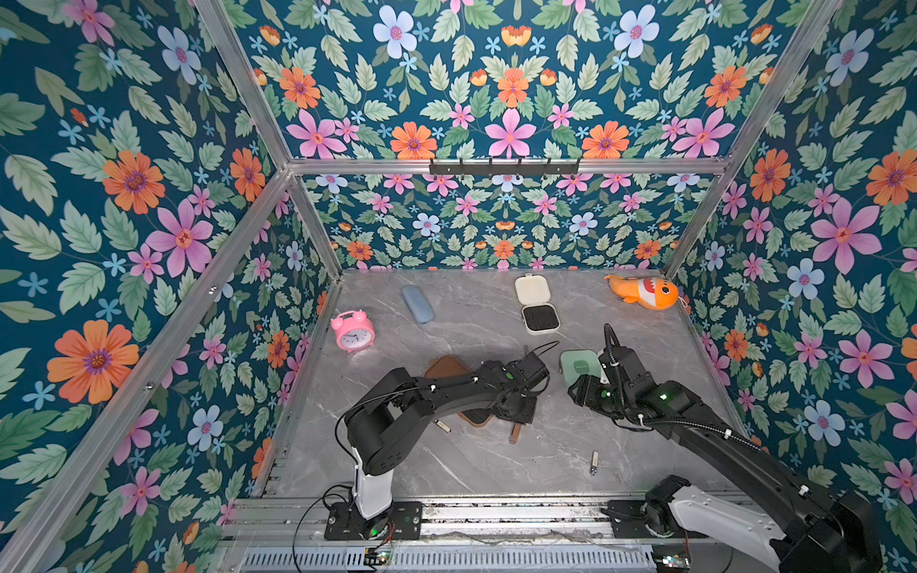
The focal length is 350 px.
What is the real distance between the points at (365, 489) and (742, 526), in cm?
57.8
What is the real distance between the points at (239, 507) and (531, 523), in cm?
65.0
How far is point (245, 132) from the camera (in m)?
0.82
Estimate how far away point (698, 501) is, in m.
0.61
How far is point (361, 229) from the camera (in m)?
1.13
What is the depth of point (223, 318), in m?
0.76
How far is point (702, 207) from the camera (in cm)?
104.6
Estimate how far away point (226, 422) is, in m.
0.76
